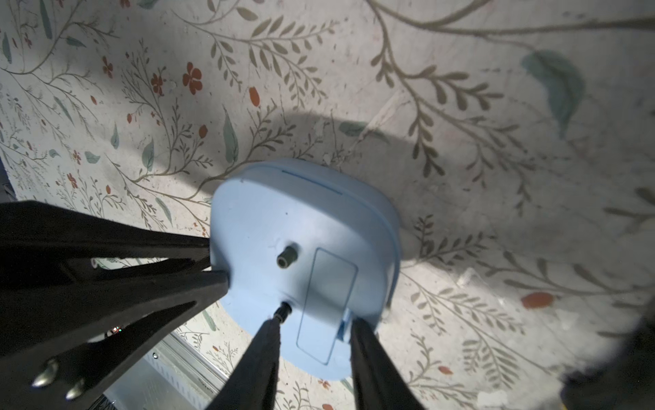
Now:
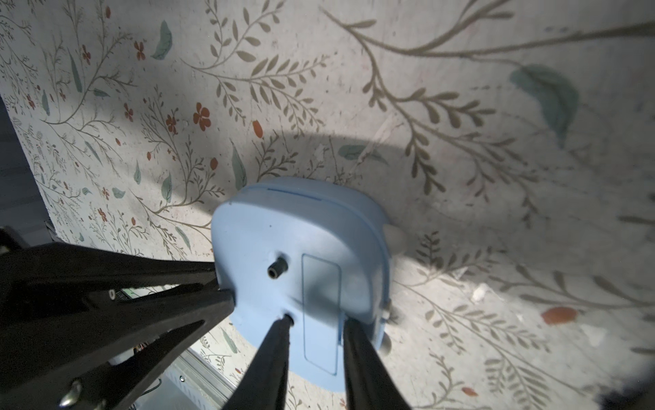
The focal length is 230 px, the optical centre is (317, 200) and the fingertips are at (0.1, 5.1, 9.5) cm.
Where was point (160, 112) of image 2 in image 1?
[144, 70]
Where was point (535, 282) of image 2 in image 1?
[520, 268]
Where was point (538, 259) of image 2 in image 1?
[525, 246]
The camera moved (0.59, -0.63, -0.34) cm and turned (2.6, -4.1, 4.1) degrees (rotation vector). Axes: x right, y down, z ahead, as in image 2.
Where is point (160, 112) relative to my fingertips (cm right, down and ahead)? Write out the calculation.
In image 1: (144, 70)
Lens distortion: small, but non-square pixels can throw off triangulation
Depth by eye ≈ 17.6 cm
Right of the camera ≈ -12.1 cm
Down from the camera ≈ -6.3 cm
Offset = (right, down, depth) − fingertips = (-12.1, -6.3, 17.6) − (0.1, 5.1, 9.5) = (-12.2, -11.4, 8.1) cm
Between the fingers? no
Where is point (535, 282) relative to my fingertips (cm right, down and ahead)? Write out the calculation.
In image 1: (520, 268)
Lens distortion: small
Corrected for the turn = (520, 268) rotated by (-2.6, 4.1, -4.1) degrees = (560, 268)
Parallax in x = 560 − 535 = 25 px
Pixels from centre = 560 − 317 = 243 px
Depth = (focal length × move right − pixels from centre × move ahead) ÷ parallax = (230 × 0.59 − 243 × (-0.34)) ÷ 25 = (135.7 − (-82.62)) ÷ 25 = 218.32 ÷ 25 = 8.7 cm
Right of the camera ≈ 8.3 cm
Down from the camera ≈ 2.9 cm
Offset = (right, down, depth) − fingertips = (8.3, 2.9, 8.7) − (0.1, 5.1, 9.5) = (8.2, -2.2, -0.8) cm
Between the fingers? no
